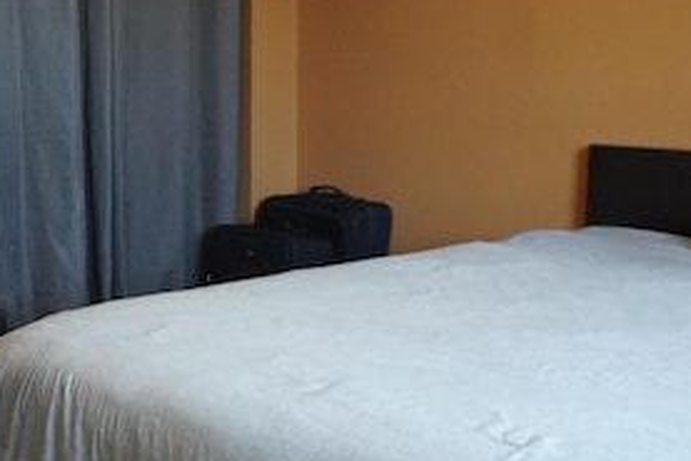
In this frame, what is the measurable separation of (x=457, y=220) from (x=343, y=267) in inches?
54.7

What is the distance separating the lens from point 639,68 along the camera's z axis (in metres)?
3.12

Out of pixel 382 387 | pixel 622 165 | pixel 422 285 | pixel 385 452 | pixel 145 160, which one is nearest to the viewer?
pixel 385 452

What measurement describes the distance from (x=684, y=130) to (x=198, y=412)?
2.15 m

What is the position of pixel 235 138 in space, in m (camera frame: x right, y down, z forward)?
(-0.43, -0.36, 3.98)

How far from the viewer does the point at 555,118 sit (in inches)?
132

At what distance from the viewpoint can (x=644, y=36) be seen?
10.2 feet

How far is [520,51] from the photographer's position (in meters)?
3.42

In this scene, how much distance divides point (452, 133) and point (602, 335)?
1.98m

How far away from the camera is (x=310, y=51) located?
415 centimetres

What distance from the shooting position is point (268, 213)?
3.94 m

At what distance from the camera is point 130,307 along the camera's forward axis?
185cm

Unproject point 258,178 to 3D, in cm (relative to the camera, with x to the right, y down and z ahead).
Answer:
(-35, -21, 410)

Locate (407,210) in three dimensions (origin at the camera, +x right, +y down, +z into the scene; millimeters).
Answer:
(235, -74, 3831)

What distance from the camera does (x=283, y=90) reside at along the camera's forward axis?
4150 millimetres

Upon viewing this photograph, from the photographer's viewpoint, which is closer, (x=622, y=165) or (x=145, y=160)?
(x=622, y=165)

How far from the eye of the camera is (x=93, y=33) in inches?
137

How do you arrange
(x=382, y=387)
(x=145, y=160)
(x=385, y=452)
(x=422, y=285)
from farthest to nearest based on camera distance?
(x=145, y=160) > (x=422, y=285) > (x=382, y=387) > (x=385, y=452)

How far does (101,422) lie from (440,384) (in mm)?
484

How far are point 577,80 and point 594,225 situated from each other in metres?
0.47

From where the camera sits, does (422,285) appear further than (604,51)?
No

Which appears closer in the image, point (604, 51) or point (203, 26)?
point (604, 51)

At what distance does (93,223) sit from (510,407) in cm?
254
